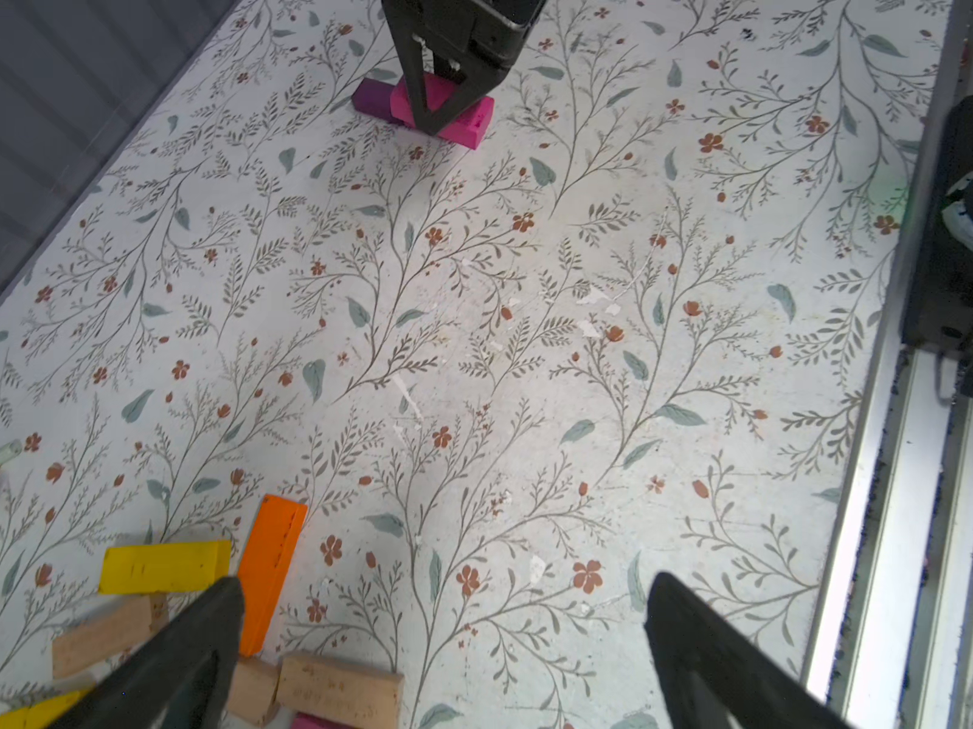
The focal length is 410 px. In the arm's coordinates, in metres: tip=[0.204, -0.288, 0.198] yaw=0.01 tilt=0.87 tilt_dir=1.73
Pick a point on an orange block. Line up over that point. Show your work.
Orange block: at (273, 572)
Going straight down, the gripper lands at: (493, 559)
Error right in the image ≈ -0.143 m
Error up in the image ≈ -0.007 m
Image right, in the arm's axes = (cos(yaw), sin(yaw)) = (cos(0.01), sin(0.01)) = (1.000, 0.010)
Image up, in the arm's axes = (-sin(yaw), cos(yaw)) = (-0.010, 1.000)
Move = error right · image right + error up · image up = -0.143 · (1.000, 0.010) + (-0.007) · (-0.010, 1.000) = (-0.143, -0.008) m
Goal = tip + move = (0.204, -0.288) + (-0.143, -0.008) = (0.061, -0.296) m
Length of the move = √((-0.143)² + (-0.008)²) = 0.143 m
Lined up to begin with (within 0.02 m)? 0.143 ≥ 0.02, so no
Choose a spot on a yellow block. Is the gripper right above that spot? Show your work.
Yellow block: at (163, 566)
Going straight down, the gripper lands at: (493, 559)
Error right in the image ≈ -0.225 m
Error up in the image ≈ -0.004 m
Image right, in the arm's axes = (cos(yaw), sin(yaw)) = (cos(0.01), sin(0.01)) = (1.000, 0.010)
Image up, in the arm's axes = (-sin(yaw), cos(yaw)) = (-0.010, 1.000)
Move = error right · image right + error up · image up = -0.225 · (1.000, 0.010) + (-0.004) · (-0.010, 1.000) = (-0.225, -0.006) m
Goal = tip + move = (0.204, -0.288) + (-0.225, -0.006) = (-0.021, -0.294) m
Length of the move = √((-0.225)² + (-0.006)²) = 0.225 m
Lined up (within 0.02 m)? 0.225 ≥ 0.02, so no
